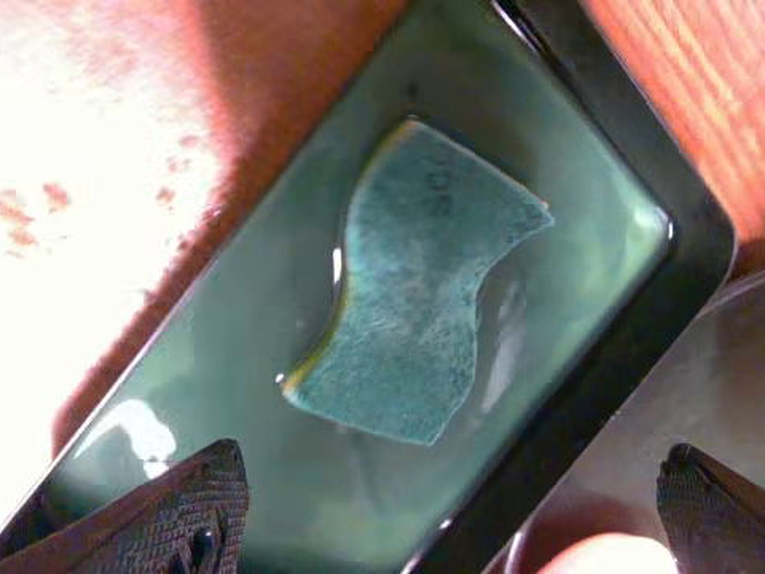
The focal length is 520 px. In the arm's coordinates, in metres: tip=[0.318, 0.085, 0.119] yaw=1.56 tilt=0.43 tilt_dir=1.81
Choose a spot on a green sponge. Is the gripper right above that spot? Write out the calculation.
Green sponge: pixel (440, 214)
Going straight down, the gripper lands at: (324, 269)
Error right in the picture ≈ 0.038 m
Error up in the picture ≈ 0.024 m
Picture right, in the arm's axes = (cos(yaw), sin(yaw)) = (cos(1.56), sin(1.56)) = (0.011, 1.000)
Picture up, in the arm's axes = (-sin(yaw), cos(yaw)) = (-1.000, 0.011)
Move = error right × picture right + error up × picture up = 0.038 × (0.011, 1.000) + 0.024 × (-1.000, 0.011) = (-0.024, 0.038) m
Target = tip + move = (0.318, 0.085) + (-0.024, 0.038) = (0.294, 0.123) m
Length of the move = √((-0.024)² + 0.038²) = 0.045 m
Lined up (within 0.02 m)? 0.045 ≥ 0.02, so no
